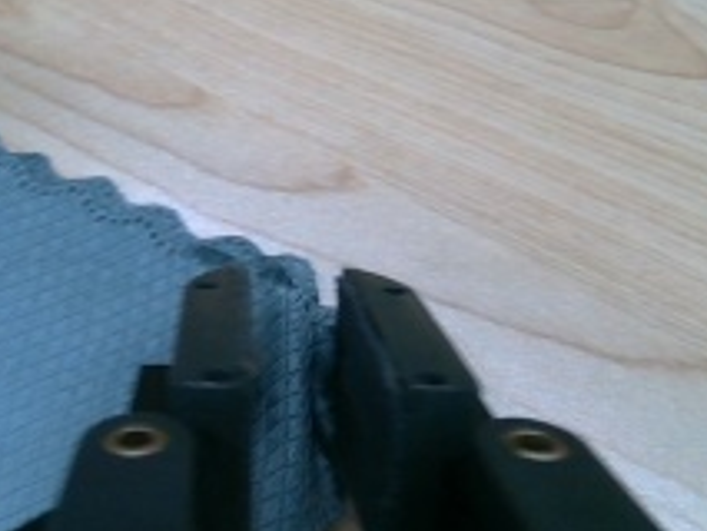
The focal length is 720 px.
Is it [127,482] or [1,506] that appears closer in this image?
[127,482]

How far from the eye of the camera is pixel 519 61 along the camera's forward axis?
0.499 feet

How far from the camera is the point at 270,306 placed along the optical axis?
9.7 cm

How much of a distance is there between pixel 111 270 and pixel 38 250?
1.2 cm

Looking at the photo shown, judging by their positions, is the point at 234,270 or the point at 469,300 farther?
the point at 469,300

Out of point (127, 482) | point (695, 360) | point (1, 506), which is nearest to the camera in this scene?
point (127, 482)

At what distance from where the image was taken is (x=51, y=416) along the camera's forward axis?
0.294ft

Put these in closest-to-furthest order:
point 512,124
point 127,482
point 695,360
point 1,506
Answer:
point 127,482 < point 1,506 < point 695,360 < point 512,124

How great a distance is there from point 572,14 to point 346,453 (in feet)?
0.372

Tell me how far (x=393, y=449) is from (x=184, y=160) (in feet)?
0.254

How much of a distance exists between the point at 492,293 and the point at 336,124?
4.3cm

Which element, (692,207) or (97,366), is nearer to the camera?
(97,366)

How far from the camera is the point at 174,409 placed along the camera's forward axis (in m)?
0.069

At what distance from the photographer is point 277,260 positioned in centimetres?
10.3

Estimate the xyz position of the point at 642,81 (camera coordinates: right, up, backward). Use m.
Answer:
(0.055, 0.035, -0.153)

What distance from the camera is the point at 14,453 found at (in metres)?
0.086

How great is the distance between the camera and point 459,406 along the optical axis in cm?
7.3

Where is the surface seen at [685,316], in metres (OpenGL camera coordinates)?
(0.053, -0.009, -0.127)

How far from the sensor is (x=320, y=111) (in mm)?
140

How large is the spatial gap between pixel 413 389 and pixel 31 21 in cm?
12.0

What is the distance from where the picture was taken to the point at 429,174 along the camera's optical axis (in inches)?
5.33

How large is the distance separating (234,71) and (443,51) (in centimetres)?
4.2

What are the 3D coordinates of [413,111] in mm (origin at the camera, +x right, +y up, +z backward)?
(11, 29, -143)
